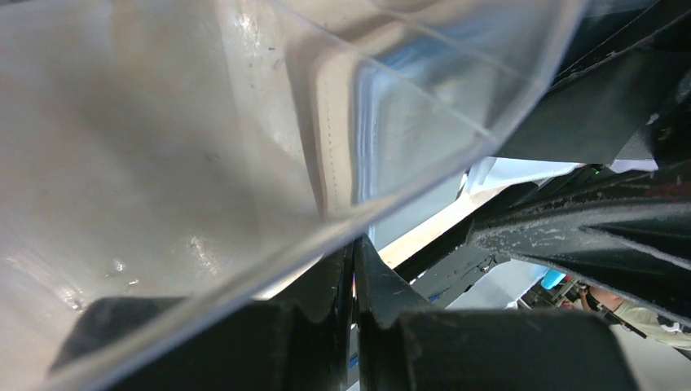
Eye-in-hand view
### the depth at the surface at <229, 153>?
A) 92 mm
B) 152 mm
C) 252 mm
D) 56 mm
A) 92 mm

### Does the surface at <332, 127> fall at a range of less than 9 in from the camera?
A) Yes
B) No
A) Yes

